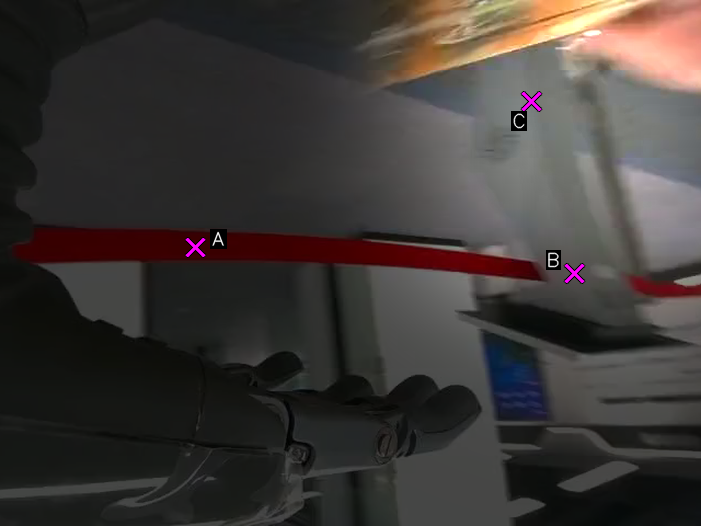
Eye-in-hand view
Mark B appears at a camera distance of 98.8 cm.
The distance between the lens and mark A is 71.1 cm.
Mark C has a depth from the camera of 109.4 cm.
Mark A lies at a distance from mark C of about 83.4 cm.
